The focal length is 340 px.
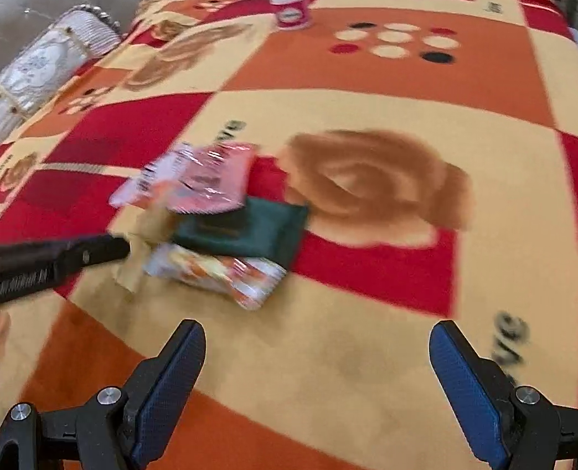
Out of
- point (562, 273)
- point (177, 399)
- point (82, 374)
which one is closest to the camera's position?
point (177, 399)

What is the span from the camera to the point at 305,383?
0.411 feet

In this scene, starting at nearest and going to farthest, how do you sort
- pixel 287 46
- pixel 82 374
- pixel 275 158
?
pixel 82 374 < pixel 275 158 < pixel 287 46

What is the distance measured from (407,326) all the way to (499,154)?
0.116 m

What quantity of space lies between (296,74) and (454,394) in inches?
10.04

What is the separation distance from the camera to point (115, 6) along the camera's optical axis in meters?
0.790

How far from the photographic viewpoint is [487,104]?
0.191 meters

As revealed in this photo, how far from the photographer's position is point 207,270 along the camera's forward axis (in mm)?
153

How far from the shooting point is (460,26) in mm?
268

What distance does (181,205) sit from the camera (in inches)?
6.65

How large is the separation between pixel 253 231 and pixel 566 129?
8.30 inches

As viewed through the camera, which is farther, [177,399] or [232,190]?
[232,190]

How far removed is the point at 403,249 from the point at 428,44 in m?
0.217

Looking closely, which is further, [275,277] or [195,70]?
[195,70]

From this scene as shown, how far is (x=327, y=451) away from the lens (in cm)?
10.8

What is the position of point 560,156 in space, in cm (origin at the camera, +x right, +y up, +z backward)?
(16.1, 4.8, -15.2)

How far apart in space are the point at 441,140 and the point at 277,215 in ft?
0.347

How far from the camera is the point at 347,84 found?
0.234 meters

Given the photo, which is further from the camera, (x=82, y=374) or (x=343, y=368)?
(x=82, y=374)

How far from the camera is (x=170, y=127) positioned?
26.2cm

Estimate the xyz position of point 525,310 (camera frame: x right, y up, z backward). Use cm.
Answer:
(9.8, -3.2, -11.5)

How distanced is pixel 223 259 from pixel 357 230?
0.211 ft

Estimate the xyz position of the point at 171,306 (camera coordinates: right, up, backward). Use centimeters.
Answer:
(-5.9, -3.6, -16.2)
